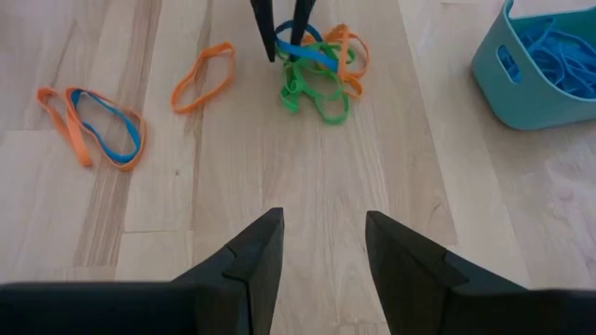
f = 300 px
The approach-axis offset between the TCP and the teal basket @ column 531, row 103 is 5 in.
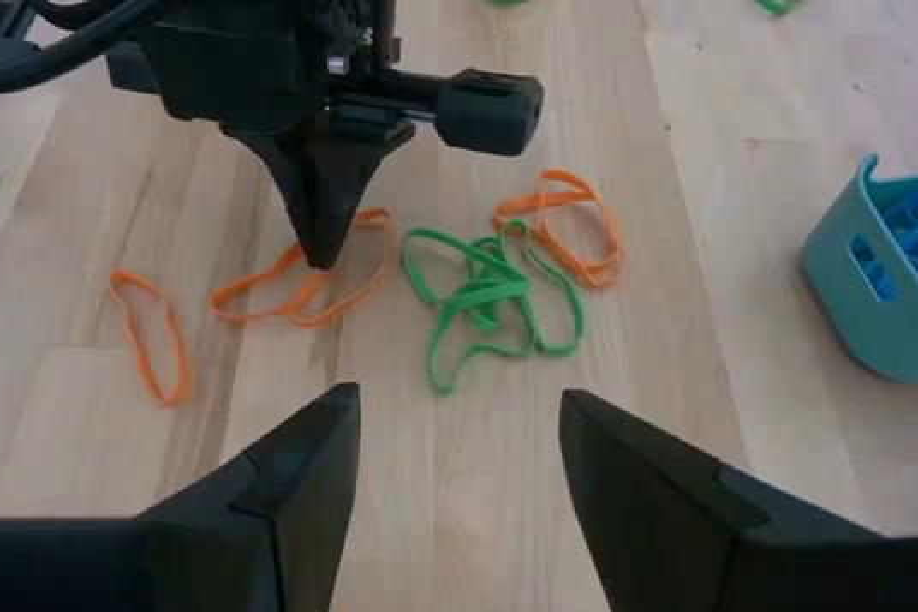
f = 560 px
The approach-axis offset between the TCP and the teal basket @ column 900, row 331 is 5 in.
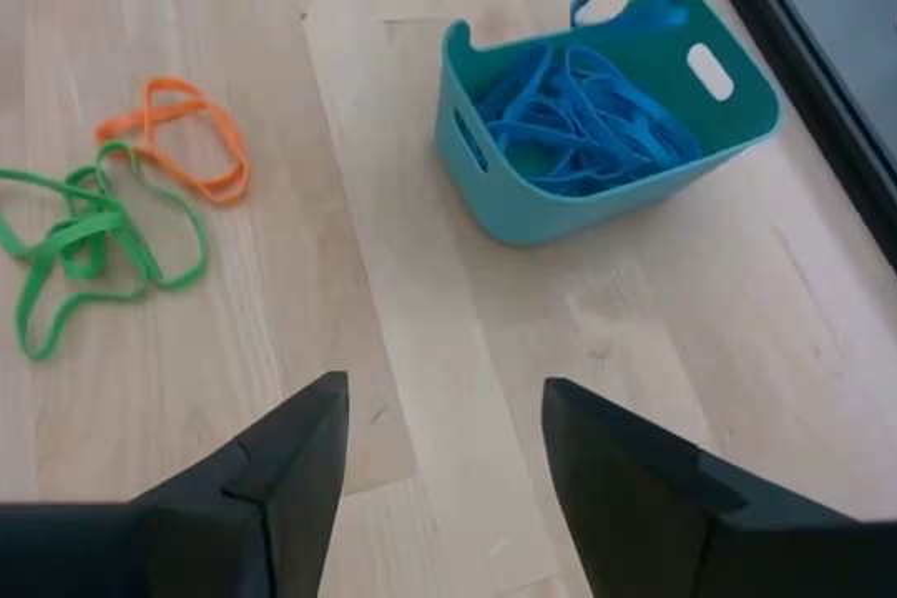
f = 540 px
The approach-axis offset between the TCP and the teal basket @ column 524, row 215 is 5 in.
